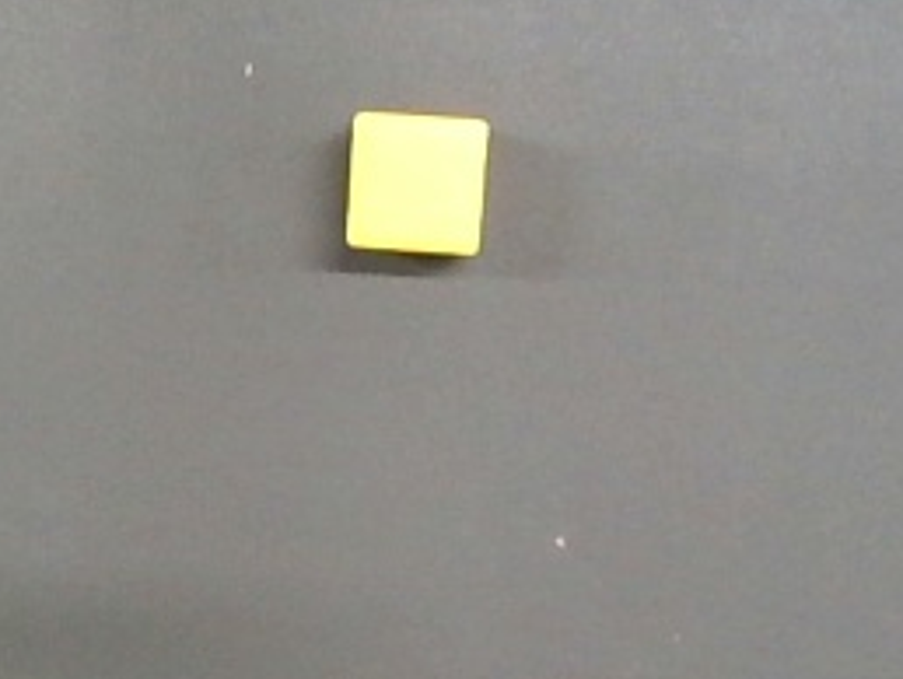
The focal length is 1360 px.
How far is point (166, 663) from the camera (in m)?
0.60
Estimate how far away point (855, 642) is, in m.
0.59
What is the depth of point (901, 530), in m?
0.58
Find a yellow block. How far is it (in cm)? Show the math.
Pixel: (414, 166)
Edges: (352, 179), (485, 189)
Size in pixels = √((485 − 352)² + (189 − 179)²) = 133 px
Real size ≈ 5.0 cm
Depth = focal length × real size ÷ size in pixels = 1360 × 5.0 ÷ 133 = 51.1 cm
